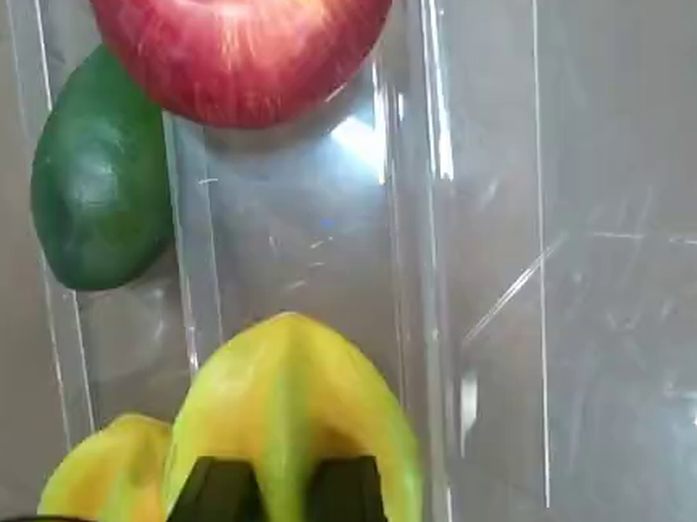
Moving straight at a fixed speed, which of the yellow star fruit located at (289, 385) or the green fruit located at (102, 184) would take the camera fewer seconds to touch? The yellow star fruit.
If the photo were a map with north at the top, would the yellow star fruit located at (289, 385) be north of the green fruit located at (102, 184)? No.
Would shifting the green fruit located at (102, 184) a little to the left in the picture bring it closer to the yellow star fruit located at (289, 385) there? No.
